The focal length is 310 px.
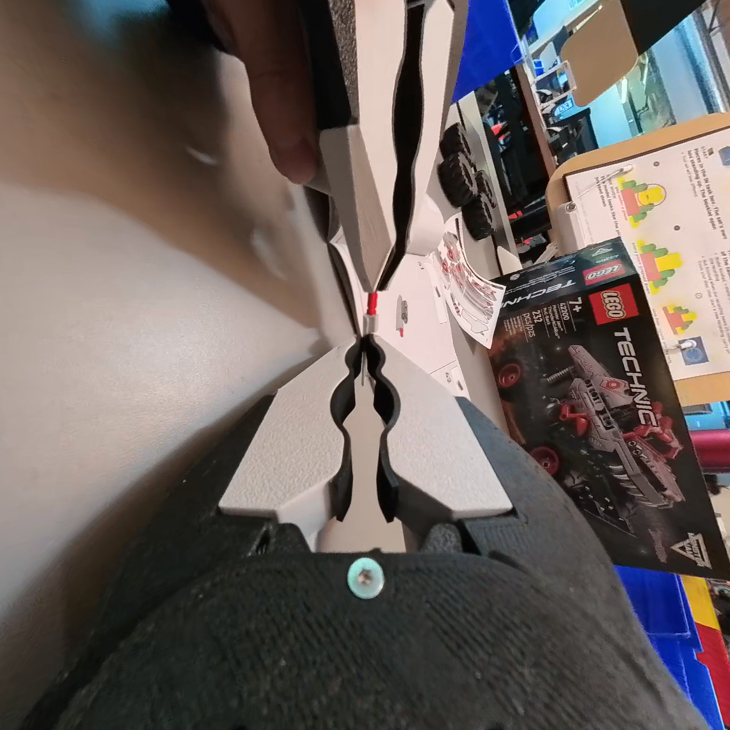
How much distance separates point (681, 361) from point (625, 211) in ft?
0.64

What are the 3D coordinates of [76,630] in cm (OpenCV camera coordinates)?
(-7.1, 6.5, 7.5)

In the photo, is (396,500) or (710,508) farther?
(710,508)

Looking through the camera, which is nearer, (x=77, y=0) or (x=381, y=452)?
(x=381, y=452)

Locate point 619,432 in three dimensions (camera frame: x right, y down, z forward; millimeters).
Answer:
(234, 62, 281)

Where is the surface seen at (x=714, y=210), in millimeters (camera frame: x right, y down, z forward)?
(417, -184, 366)

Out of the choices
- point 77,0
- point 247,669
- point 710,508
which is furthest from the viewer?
point 710,508

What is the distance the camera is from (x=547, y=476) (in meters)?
0.07

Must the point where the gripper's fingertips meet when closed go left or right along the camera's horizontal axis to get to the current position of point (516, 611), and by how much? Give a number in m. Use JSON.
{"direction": "right", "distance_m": 0.023}

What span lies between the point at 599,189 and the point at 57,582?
56.6cm

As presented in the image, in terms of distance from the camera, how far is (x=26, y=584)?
0.07 metres

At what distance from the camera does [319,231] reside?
0.18m

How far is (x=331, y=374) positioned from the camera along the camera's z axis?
0.340 ft

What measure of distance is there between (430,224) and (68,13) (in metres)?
0.21

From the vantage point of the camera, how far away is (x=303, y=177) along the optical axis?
0.12 m

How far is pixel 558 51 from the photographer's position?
4.85 metres

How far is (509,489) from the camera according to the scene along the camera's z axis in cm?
6.8

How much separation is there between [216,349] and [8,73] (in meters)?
0.10

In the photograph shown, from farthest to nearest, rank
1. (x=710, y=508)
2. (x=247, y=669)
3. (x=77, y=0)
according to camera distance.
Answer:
(x=710, y=508), (x=77, y=0), (x=247, y=669)

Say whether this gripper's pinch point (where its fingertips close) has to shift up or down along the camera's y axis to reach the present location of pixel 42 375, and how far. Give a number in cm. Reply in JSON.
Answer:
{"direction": "down", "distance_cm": 1.7}

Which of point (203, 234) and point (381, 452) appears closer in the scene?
point (381, 452)

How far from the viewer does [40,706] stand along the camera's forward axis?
1.60 inches

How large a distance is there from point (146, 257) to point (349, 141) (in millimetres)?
79

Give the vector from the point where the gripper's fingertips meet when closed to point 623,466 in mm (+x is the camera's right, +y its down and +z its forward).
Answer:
(238, 108, 129)

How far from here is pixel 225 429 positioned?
0.11 m

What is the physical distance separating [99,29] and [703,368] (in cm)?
56.6

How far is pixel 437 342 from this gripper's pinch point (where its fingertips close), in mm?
118
